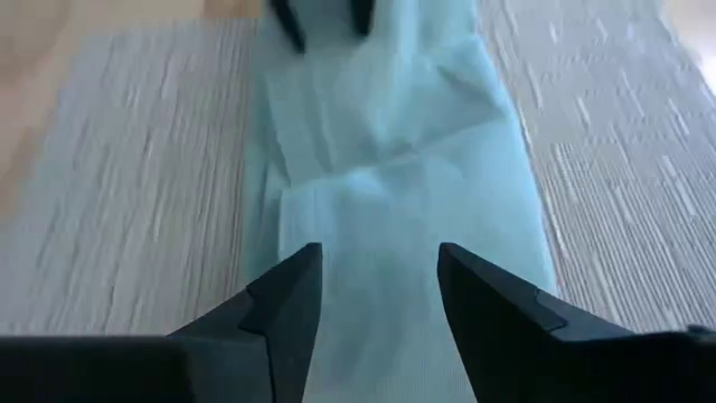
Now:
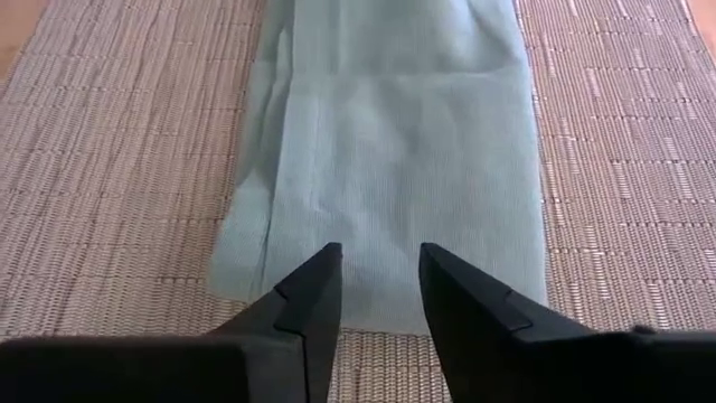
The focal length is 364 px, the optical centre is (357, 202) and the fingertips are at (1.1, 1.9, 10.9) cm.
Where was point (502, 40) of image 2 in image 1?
[482, 93]
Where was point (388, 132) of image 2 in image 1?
[389, 201]
